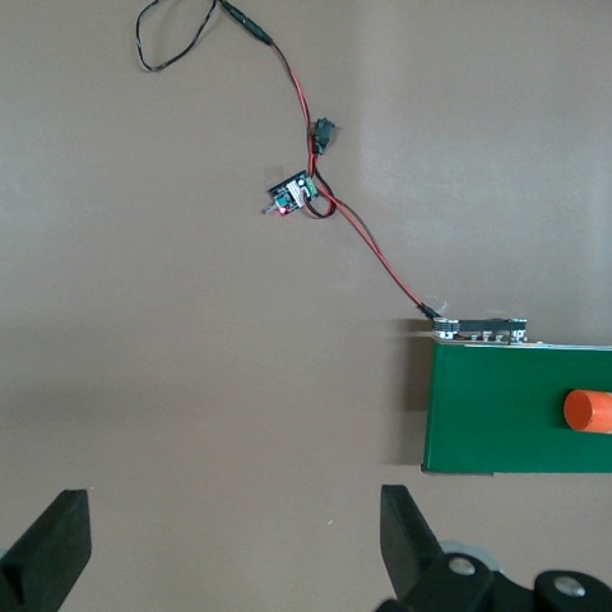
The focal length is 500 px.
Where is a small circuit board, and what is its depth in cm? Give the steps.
Location: (295, 191)
Opposite edges: (264, 209), (312, 183)
Apparent span = sqrt((312 - 264)^2 + (209 - 183)^2) = 55 px
Physical span: about 6.3 cm
Depth = focal length * physical span / apparent span = 500 * 6.3 / 55 = 57.3 cm
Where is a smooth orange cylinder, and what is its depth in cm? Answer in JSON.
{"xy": [592, 411], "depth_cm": 53.3}
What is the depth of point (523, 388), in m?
0.56
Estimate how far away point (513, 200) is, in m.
0.60
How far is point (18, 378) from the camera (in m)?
0.59
